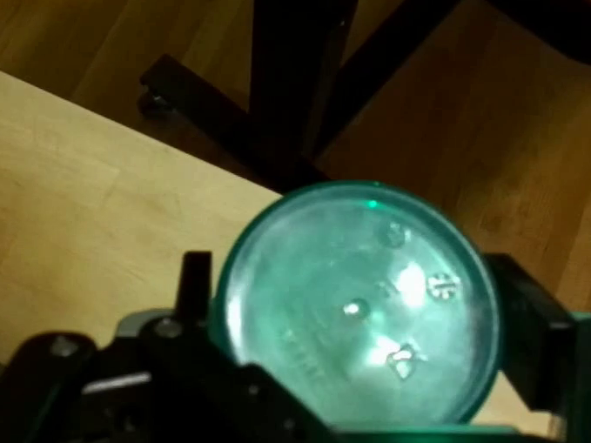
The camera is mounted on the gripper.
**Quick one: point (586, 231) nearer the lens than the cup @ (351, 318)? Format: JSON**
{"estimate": false}

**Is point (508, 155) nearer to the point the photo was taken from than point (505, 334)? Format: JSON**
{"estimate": false}

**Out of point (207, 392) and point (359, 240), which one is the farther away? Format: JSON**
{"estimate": "point (359, 240)"}

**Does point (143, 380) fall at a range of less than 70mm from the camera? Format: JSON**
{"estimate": false}

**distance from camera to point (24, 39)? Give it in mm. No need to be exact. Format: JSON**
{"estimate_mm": 1344}

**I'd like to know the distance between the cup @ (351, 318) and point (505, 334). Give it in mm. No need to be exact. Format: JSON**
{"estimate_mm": 35}

